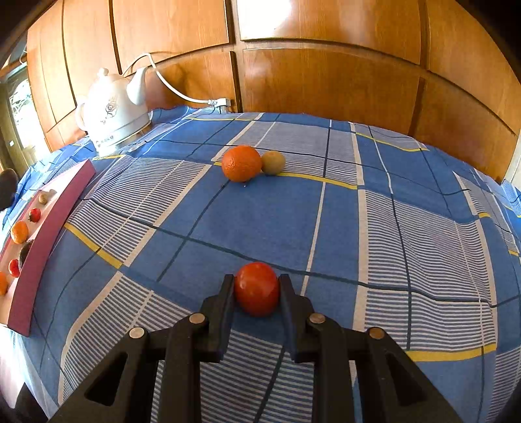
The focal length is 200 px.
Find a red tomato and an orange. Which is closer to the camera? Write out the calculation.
Red tomato: pixel (256, 285), depth ≈ 10.4 cm
Orange: pixel (241, 162), depth ≈ 17.8 cm
Comparison: 10.4 < 17.8
Closer: red tomato
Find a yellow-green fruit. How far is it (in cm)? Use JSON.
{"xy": [274, 162], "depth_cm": 19.6}
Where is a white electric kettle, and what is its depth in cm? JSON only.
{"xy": [113, 113], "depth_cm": 26.8}
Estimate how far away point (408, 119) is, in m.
0.28
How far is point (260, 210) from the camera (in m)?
0.17
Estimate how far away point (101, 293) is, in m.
0.11
